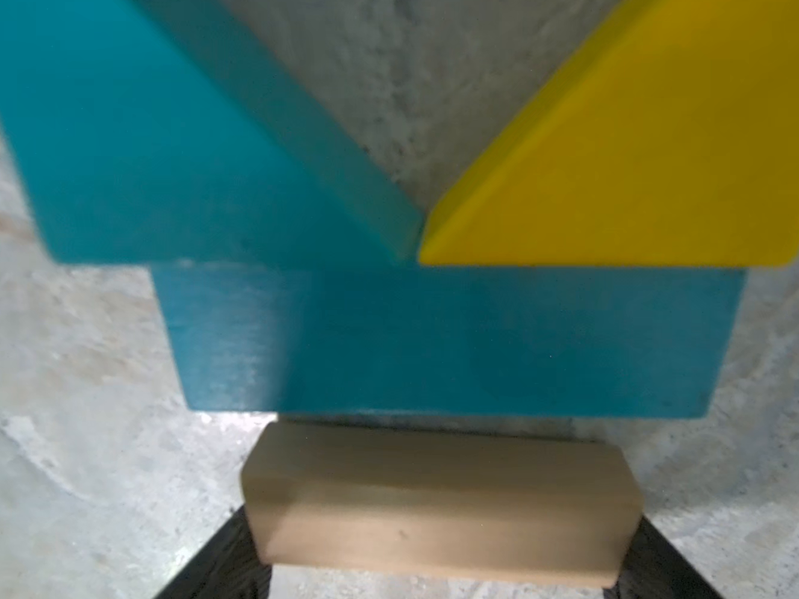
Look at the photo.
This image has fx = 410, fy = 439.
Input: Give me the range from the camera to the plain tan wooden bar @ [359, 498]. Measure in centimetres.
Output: around 7.3cm
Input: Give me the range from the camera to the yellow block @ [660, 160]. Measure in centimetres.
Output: around 4.7cm
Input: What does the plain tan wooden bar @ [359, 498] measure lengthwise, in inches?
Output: around 2.8in
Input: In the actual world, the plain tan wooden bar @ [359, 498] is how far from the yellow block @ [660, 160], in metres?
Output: around 0.067m
